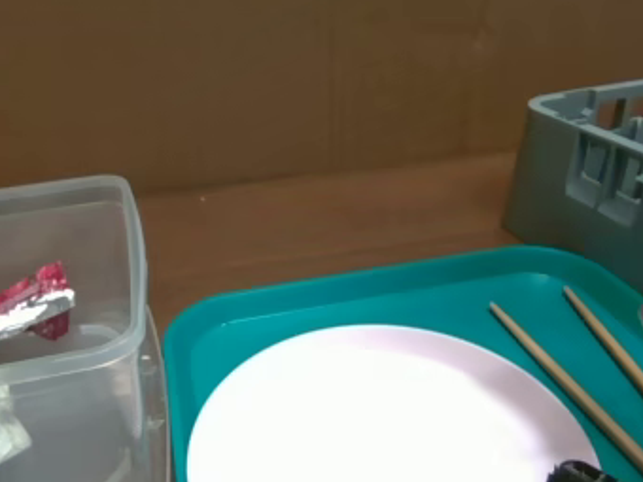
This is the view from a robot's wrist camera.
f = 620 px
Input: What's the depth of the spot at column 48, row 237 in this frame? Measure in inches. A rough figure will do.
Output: 15
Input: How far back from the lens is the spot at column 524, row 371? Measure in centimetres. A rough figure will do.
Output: 33
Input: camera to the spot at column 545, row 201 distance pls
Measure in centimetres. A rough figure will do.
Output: 49
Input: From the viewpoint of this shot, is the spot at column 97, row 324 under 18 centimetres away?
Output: no
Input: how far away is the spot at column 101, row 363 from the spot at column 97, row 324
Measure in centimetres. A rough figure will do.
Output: 19
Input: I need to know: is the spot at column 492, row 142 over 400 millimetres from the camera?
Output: yes
